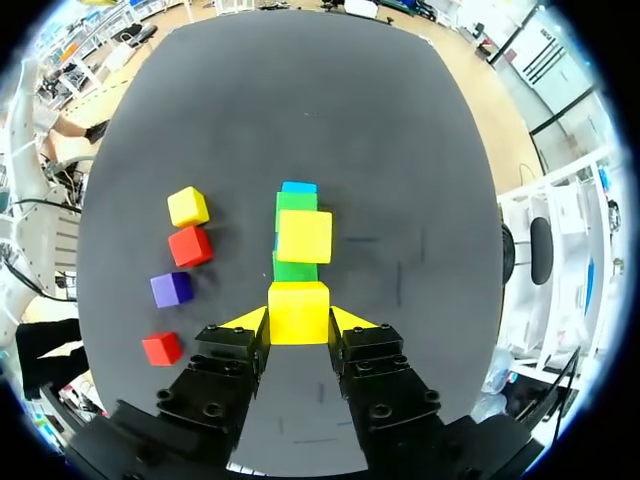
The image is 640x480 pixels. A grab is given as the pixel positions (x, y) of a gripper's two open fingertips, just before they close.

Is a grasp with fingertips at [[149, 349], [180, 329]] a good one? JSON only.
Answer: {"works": true}

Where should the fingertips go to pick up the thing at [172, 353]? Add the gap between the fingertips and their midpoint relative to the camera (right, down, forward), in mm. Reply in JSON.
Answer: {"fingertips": [[147, 322], [179, 370]], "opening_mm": 66, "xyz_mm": [-162, 129, 171]}

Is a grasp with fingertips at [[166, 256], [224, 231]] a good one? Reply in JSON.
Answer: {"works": true}

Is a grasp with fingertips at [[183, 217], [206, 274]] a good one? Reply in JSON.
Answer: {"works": false, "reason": "blocked"}

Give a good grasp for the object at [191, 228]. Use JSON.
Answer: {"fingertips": [[164, 257], [227, 231]]}

